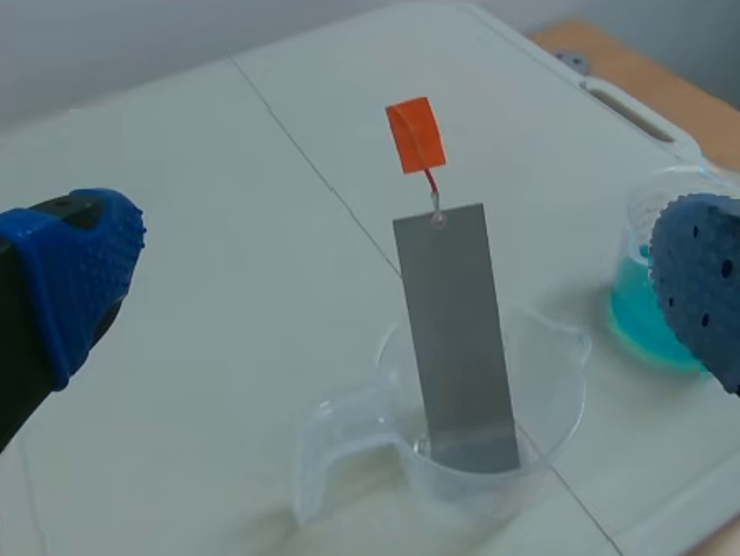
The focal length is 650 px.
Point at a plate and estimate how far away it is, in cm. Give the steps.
Position in the image: (454, 336)
Edge pixels: (414, 350), (502, 336)
Span in the image = √((502 − 414)² + (350 − 336)²) = 89 px
Actual span ≈ 4.5 cm
Distance from the camera = focal length × actual span / span in the image = 650 × 4.5 / 89 = 32.9 cm
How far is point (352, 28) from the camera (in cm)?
67.0
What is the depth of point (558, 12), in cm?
86.6
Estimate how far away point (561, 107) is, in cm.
56.6
